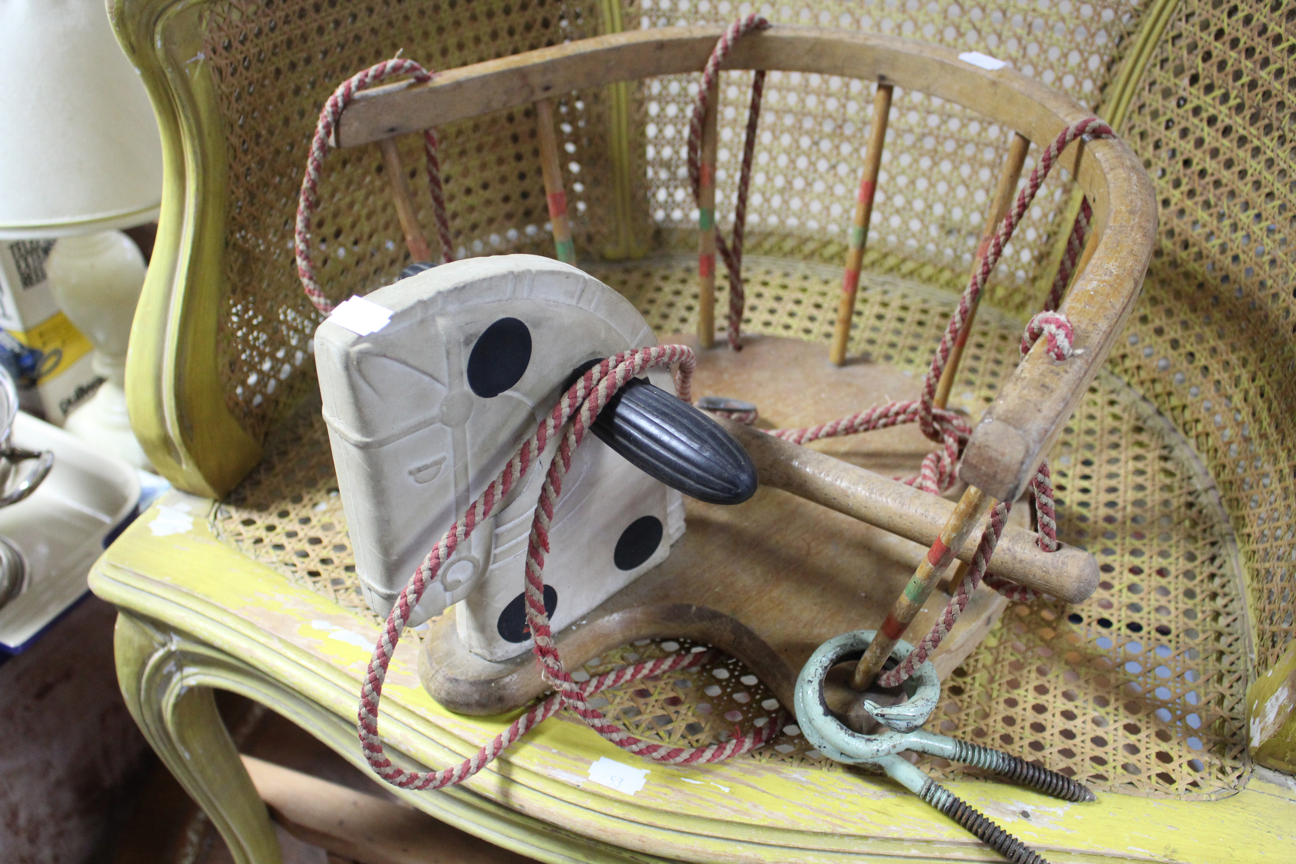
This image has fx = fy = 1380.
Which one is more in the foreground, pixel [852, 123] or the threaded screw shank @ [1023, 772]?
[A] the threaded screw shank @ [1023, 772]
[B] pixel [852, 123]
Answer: [A]
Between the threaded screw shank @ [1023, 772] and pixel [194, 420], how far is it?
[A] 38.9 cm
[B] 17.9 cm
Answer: [A]
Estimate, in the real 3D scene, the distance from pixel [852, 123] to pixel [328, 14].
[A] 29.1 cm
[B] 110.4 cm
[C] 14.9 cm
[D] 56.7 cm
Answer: [A]
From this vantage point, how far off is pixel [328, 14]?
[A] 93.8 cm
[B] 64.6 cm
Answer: [B]
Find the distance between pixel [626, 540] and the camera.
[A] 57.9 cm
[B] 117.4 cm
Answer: [A]
